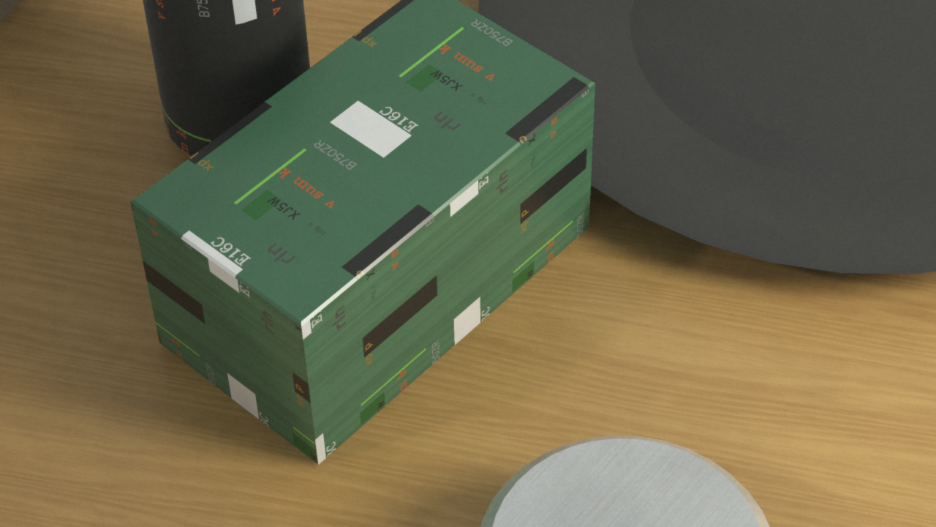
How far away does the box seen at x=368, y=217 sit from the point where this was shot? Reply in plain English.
Roughly 61.2 cm from the viewpoint.
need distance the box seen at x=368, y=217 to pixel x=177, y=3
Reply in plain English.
Best guess: 10.7 cm.
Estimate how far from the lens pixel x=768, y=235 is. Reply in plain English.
Depth: 67.5 cm.
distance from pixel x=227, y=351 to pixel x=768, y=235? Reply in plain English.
It's about 18.1 cm.
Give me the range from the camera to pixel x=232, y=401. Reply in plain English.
It's about 65.5 cm away.
